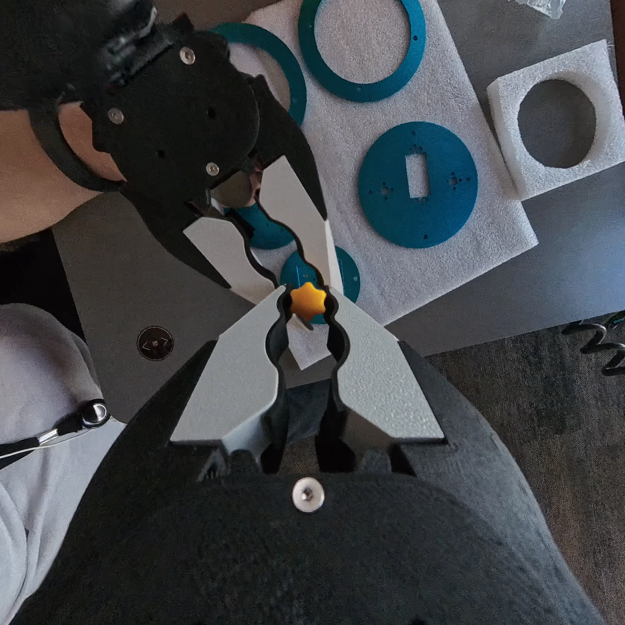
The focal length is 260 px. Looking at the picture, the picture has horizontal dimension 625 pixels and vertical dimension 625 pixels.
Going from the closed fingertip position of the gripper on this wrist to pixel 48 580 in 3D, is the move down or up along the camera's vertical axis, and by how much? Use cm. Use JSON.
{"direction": "down", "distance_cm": 5.8}

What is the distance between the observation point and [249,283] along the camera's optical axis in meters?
0.16

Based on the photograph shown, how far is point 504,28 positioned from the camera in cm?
25.5

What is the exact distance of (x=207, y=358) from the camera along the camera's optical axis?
3.45 inches

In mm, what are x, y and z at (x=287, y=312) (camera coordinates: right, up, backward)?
(-12, 0, -130)

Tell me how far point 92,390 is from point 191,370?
0.33m

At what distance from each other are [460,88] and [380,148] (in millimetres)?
98

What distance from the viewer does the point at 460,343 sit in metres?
0.28

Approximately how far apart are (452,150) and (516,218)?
96 millimetres

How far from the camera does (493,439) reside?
6.4cm

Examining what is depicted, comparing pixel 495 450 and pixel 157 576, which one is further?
pixel 495 450

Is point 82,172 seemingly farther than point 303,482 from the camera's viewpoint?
Yes

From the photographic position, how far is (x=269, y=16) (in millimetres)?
239

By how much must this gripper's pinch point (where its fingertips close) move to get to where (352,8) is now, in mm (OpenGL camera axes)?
(39, 269, -90)

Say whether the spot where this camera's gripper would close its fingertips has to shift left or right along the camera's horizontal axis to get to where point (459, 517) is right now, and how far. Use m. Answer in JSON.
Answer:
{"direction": "right", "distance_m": 0.028}

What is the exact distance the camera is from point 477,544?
0.04 metres

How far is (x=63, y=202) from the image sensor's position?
22.1 cm

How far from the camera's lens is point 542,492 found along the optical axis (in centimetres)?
107.8

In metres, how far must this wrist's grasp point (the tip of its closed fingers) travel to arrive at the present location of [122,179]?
0.16

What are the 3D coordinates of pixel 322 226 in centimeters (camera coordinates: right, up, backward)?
(0.6, 5.0, -15.3)

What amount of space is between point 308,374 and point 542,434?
50.88 inches

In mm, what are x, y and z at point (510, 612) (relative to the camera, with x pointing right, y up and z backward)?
(28, -43, -38)

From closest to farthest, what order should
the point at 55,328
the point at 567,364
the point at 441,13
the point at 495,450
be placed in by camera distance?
the point at 495,450, the point at 441,13, the point at 55,328, the point at 567,364

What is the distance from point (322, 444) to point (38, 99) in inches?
13.54

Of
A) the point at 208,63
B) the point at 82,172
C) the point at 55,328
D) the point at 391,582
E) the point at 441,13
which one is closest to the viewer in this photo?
the point at 391,582

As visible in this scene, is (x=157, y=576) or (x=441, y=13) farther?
(x=441, y=13)

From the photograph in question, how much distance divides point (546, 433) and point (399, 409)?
4.684 ft
